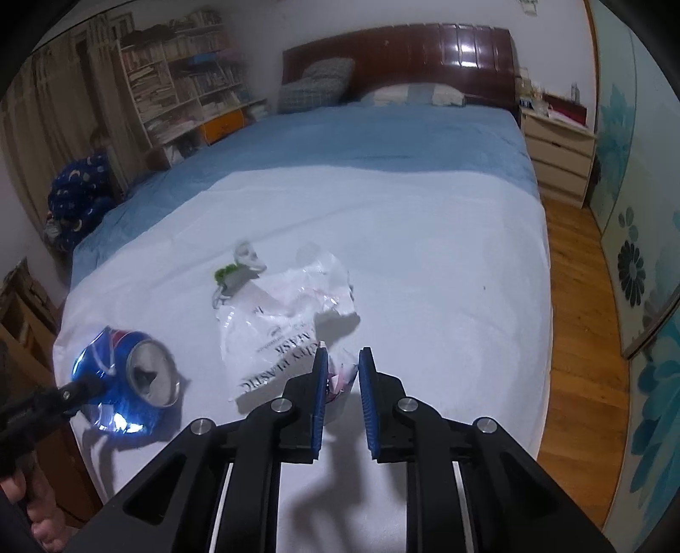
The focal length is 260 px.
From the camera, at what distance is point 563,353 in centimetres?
62.4

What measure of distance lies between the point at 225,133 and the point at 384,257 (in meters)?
2.67

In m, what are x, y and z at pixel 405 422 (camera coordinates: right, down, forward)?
(0.019, 0.040, 0.071)

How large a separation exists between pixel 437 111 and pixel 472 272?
112.5 cm

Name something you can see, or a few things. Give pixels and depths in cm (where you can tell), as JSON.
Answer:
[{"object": "plastic wrapper", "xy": [293, 328]}, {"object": "bed", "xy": [425, 238], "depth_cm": 28.0}]

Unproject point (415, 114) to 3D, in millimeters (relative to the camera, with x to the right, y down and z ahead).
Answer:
(318, -754, 918)

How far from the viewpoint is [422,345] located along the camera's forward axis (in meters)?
0.19

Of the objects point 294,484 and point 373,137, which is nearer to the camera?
point 294,484

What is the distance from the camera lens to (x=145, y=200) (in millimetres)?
913

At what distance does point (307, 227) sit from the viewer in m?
0.35

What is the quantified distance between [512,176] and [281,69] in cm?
267.8

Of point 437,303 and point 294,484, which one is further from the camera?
point 437,303

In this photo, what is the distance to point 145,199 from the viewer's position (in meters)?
0.96

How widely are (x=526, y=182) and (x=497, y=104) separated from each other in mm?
1383

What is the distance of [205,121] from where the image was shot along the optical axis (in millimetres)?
1912

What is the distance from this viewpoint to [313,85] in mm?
1461

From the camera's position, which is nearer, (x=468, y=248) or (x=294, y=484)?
(x=294, y=484)

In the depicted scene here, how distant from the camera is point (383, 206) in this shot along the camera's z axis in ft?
1.17
